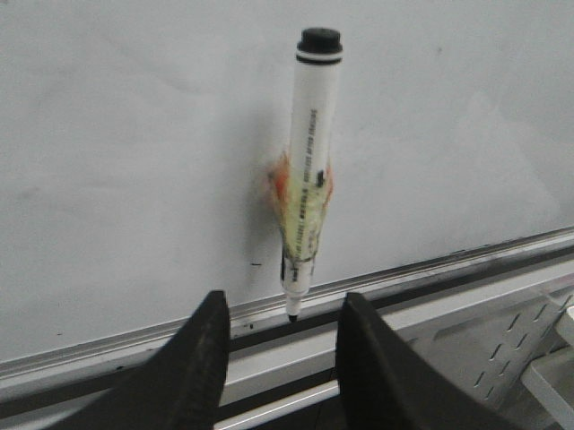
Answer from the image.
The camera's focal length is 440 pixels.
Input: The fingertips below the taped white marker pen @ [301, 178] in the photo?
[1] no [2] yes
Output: [2] yes
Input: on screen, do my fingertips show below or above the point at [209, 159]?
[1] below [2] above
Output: [1] below
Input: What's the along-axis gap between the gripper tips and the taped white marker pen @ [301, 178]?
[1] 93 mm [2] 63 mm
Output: [2] 63 mm
